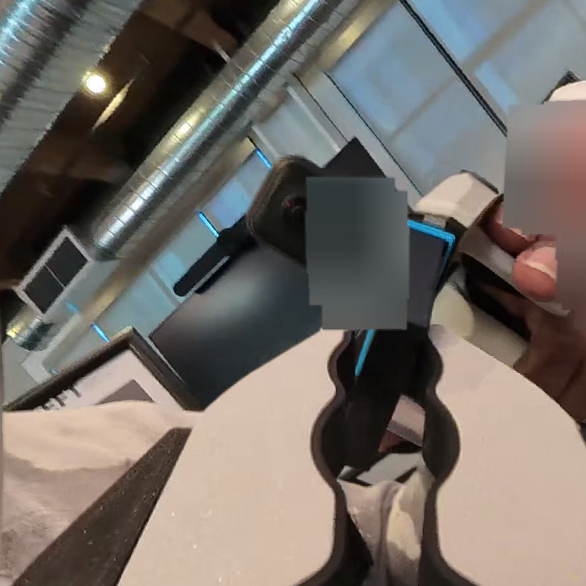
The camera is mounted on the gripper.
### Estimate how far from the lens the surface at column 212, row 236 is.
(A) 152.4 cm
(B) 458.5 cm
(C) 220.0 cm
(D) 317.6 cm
(B)

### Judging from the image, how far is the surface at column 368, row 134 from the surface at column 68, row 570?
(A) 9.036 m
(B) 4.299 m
(B)

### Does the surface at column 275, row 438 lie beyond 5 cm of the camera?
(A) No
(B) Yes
(B)

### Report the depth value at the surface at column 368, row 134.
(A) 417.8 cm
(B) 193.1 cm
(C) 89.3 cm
(A)

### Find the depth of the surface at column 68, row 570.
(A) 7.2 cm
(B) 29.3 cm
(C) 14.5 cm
(A)

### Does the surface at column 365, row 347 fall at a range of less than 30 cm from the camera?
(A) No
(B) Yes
(B)

